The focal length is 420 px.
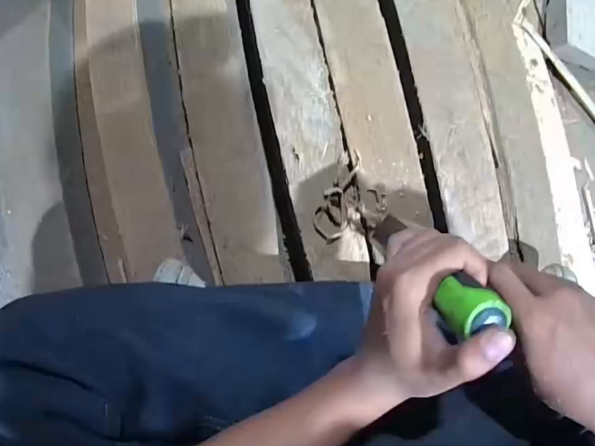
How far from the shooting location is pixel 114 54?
433 mm

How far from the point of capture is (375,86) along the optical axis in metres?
0.44

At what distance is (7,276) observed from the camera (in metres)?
0.57

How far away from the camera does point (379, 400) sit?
255 mm

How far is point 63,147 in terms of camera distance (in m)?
0.49

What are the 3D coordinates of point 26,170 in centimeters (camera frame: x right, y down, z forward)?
(-35.3, -7.1, 45.9)

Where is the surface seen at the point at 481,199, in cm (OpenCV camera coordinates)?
(21.0, -2.9, 45.4)

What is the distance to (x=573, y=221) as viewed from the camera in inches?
21.72

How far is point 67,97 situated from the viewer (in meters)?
0.50

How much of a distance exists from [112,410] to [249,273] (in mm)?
248

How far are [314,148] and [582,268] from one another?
48.0cm

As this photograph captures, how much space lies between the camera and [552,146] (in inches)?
21.24

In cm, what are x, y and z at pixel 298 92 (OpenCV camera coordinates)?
(-0.2, -14.3, 44.9)

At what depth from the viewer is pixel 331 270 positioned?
0.46 meters
